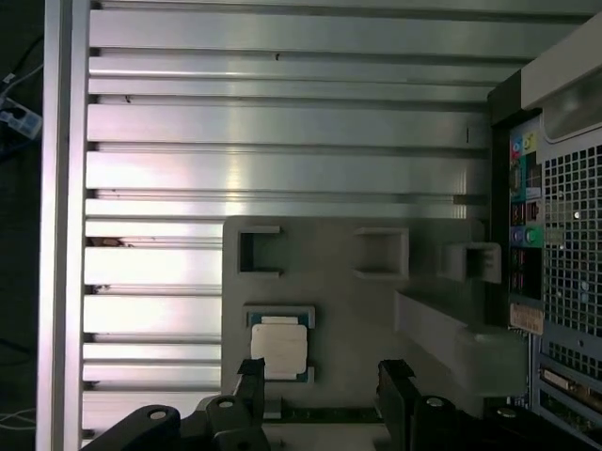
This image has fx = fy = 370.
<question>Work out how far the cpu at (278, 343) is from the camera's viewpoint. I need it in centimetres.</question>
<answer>From where the picture was taken, the cpu at (278, 343) is about 28.8 centimetres away.</answer>
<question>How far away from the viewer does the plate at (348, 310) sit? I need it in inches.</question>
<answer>The camera is separated from the plate at (348, 310) by 12.0 inches.</answer>
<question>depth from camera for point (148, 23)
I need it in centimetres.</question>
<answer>Point (148, 23) lies at roughly 30.9 centimetres from the camera.</answer>
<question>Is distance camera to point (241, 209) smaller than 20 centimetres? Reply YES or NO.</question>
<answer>NO</answer>
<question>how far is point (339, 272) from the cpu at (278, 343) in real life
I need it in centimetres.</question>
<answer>The segment joining the cpu at (278, 343) and point (339, 272) has a length of 7.3 centimetres.</answer>
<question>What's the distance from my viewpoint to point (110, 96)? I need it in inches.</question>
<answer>The range from the camera to point (110, 96) is 12.2 inches.</answer>
